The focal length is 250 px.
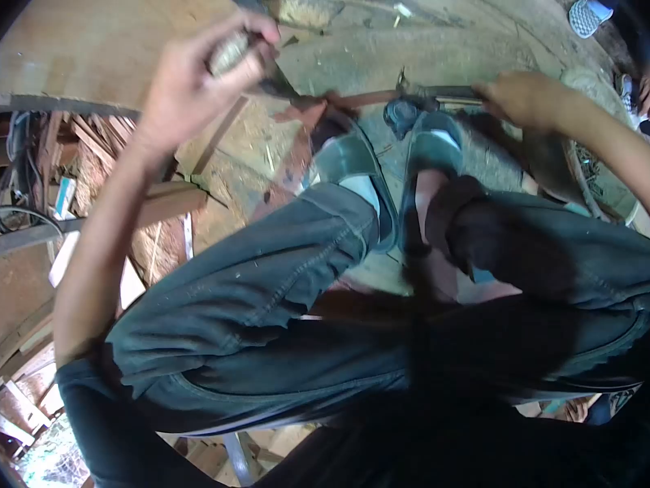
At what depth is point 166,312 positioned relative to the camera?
7.43 inches

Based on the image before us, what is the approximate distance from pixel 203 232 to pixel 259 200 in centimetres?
18.1

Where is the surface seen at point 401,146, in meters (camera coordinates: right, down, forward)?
(0.149, -0.189, 0.446)

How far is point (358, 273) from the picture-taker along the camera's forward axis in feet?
1.719

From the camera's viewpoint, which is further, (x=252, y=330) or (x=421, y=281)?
(x=421, y=281)

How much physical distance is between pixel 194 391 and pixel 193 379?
0.012 m

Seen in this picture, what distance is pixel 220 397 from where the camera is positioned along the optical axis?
0.603ft

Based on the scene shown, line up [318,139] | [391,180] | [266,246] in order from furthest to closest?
[391,180] → [318,139] → [266,246]

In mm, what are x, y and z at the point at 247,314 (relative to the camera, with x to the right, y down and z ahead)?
(-76, 69, 231)

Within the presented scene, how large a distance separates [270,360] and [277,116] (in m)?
0.393

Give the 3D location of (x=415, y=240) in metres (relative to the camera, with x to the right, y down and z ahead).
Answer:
(0.180, -0.007, 0.477)

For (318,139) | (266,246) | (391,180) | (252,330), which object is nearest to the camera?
(252,330)

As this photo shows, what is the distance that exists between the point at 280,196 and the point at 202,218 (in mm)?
223

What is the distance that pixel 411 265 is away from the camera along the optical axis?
491 mm

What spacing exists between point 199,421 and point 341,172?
39.4 centimetres

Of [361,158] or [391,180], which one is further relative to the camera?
[391,180]

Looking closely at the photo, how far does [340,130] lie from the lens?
0.391m

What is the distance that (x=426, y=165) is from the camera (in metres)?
0.381

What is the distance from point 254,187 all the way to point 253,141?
0.104 meters

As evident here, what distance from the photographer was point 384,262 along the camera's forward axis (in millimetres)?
511

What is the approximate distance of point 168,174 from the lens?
54.5 cm

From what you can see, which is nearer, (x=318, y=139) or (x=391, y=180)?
(x=318, y=139)

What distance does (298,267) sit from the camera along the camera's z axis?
292 mm
